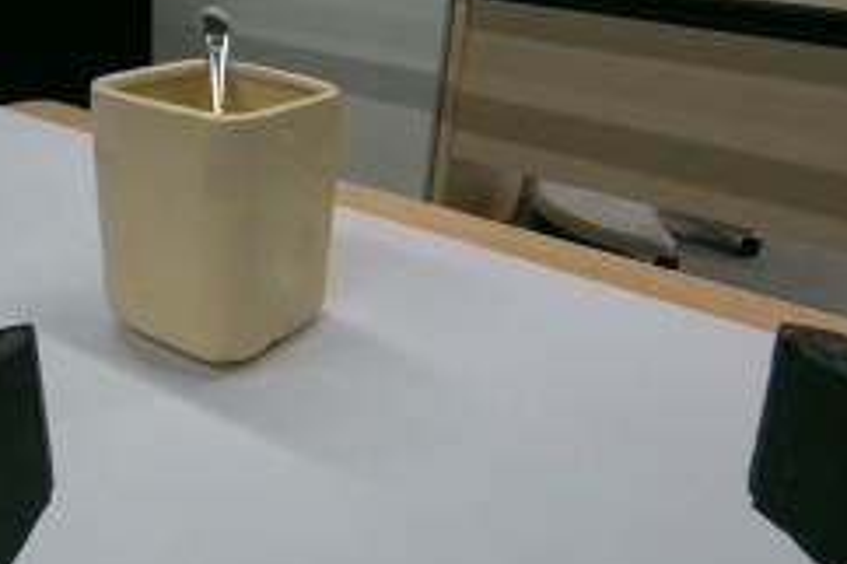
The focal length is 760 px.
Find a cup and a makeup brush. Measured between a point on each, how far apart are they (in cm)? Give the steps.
Cup: pixel (215, 183), depth ~ 27.7 cm
Makeup brush: pixel (215, 19), depth ~ 34.3 cm
Offset across the image ~ 8.5 cm
Depth offset = 34.3 - 27.7 = 6.6 cm
Straight-line distance = sqrt(offset across the image**2 + depth offset**2) = sqrt(8.5**2 + 6.6**2) = 10.8 cm
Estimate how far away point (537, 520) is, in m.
0.258
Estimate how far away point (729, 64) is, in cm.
124.1
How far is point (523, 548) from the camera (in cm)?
24.5
